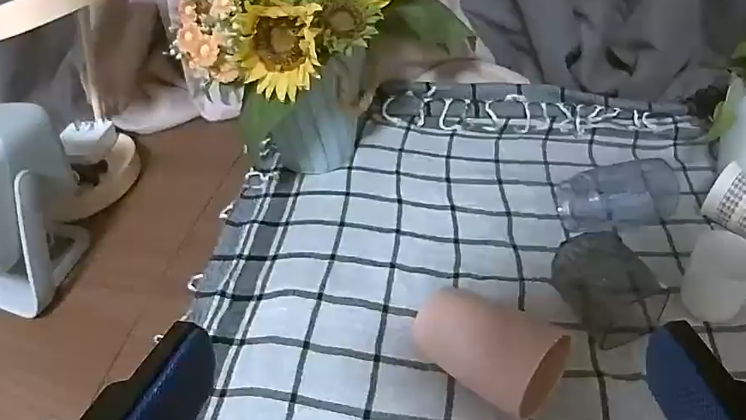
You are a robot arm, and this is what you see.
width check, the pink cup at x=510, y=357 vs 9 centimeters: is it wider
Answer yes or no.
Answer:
no
